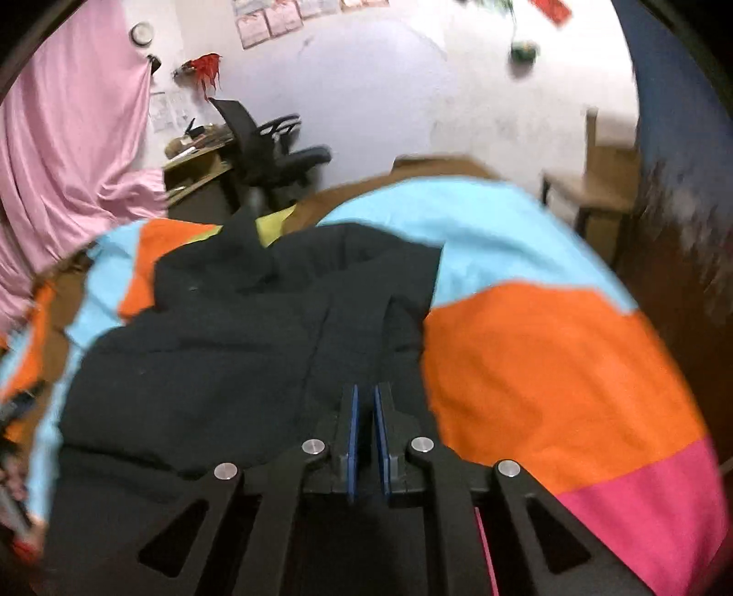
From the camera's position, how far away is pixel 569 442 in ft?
0.48

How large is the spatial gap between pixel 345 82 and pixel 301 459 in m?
1.91

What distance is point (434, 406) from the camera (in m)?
0.22

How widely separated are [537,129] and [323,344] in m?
2.08

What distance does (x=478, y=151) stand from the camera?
1.49m

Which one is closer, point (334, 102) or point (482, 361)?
point (482, 361)

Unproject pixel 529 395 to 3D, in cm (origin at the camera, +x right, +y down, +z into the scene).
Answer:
(13.0, 6.1, 18.4)

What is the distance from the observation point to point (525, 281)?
247 millimetres

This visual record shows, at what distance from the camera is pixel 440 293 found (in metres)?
0.28

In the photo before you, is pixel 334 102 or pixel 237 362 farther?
pixel 334 102

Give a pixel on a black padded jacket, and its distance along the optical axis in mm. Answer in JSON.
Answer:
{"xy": [257, 330], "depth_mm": 214}

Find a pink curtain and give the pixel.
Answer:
[68, 137]

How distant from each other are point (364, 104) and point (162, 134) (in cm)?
124.3

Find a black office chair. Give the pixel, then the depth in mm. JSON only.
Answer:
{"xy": [270, 142], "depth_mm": 1067}

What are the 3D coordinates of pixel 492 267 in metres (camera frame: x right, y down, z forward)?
(0.136, -0.053, 0.267)

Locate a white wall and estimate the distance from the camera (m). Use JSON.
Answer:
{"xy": [390, 82], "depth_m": 1.252}

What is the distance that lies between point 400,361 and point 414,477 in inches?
5.55

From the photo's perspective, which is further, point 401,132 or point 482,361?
point 401,132

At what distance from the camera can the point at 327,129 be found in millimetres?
1485

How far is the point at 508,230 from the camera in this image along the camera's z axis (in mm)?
285

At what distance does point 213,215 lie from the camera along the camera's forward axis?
161.2 cm
